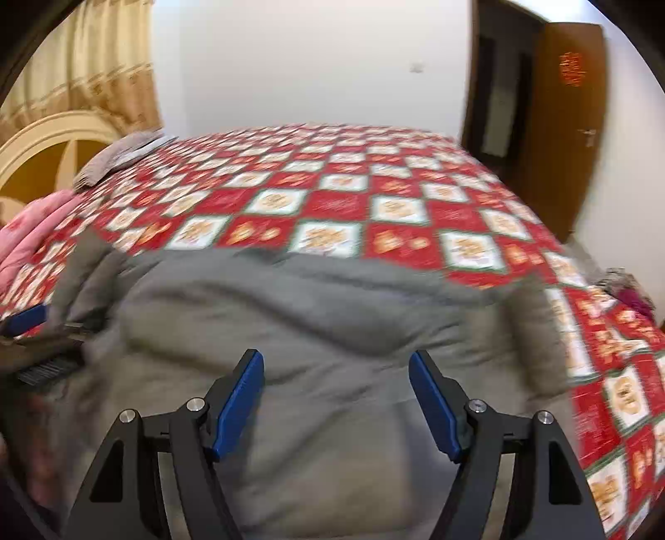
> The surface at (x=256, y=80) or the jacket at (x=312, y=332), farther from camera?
It would be the surface at (x=256, y=80).
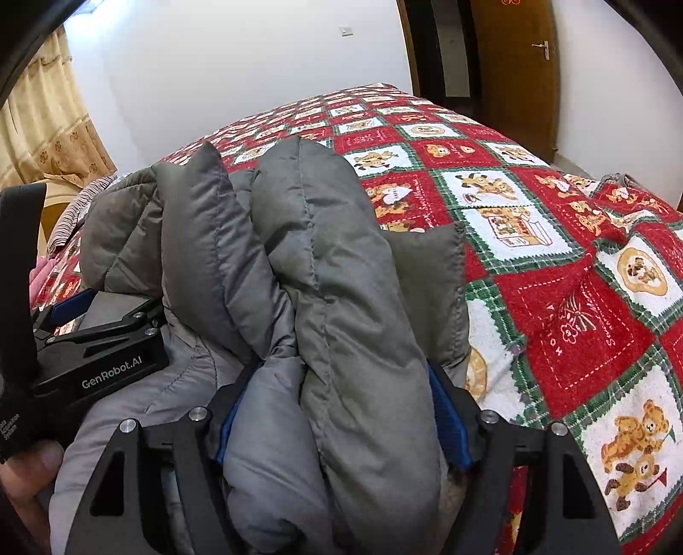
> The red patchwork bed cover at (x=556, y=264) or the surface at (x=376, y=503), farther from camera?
It would be the red patchwork bed cover at (x=556, y=264).
